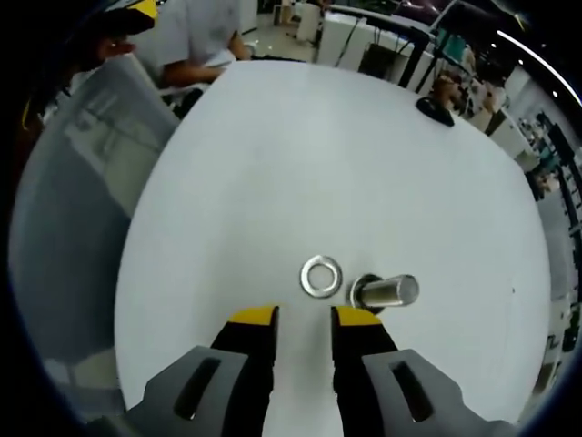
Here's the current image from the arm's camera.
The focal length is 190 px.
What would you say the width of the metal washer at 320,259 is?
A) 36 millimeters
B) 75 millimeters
A) 36 millimeters
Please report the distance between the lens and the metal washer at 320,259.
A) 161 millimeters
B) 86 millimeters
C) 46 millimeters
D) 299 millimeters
A) 161 millimeters
